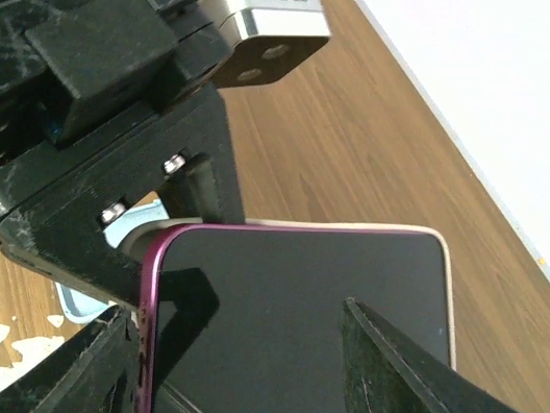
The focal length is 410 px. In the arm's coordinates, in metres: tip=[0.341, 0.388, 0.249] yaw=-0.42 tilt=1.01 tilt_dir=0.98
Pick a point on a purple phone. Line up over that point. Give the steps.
Purple phone: pixel (241, 299)
Going straight down, the gripper lands at: (228, 335)
Offset right in the picture ≈ 0.004 m
Offset up in the picture ≈ 0.009 m
Picture right, in the arm's axes = (cos(yaw), sin(yaw)) = (cos(-0.42), sin(-0.42)) = (0.913, -0.408)
Picture up, in the arm's axes = (-sin(yaw), cos(yaw)) = (0.408, 0.913)
Move = offset right × picture right + offset up × picture up = 0.004 × (0.913, -0.408) + 0.009 × (0.408, 0.913) = (0.007, 0.007) m
New position = tip + move = (0.341, 0.388) + (0.007, 0.007) = (0.348, 0.395) m
Distance to move = √(0.007² + 0.007²) = 0.010 m
Lined up to begin with (within 0.02 m)? 0.010 < 0.02, so yes
